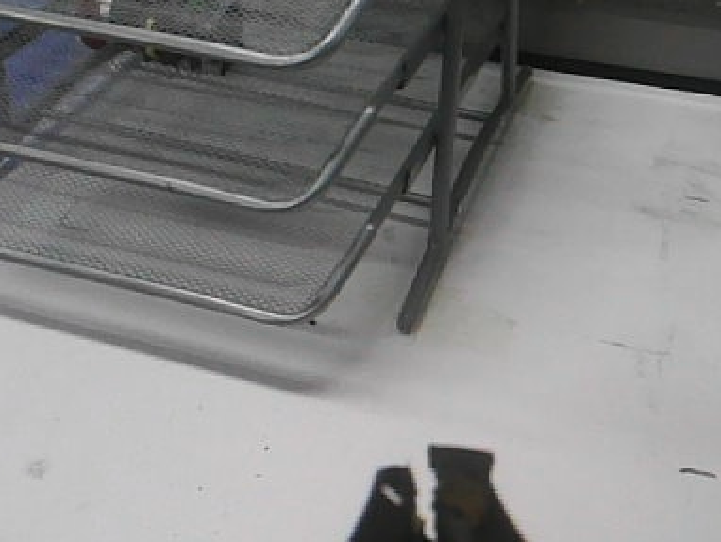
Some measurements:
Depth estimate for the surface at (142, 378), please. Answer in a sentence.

From the lens, the surface at (142, 378) is about 17.7 inches away.

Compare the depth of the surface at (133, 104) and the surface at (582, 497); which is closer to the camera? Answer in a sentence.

Measured from the camera, the closer of the surface at (133, 104) and the surface at (582, 497) is the surface at (582, 497).

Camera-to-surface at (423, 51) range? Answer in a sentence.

The photo places the surface at (423, 51) at a depth of 17.1 inches.

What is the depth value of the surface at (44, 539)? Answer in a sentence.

Looking through the camera, the surface at (44, 539) is about 15.1 inches away.

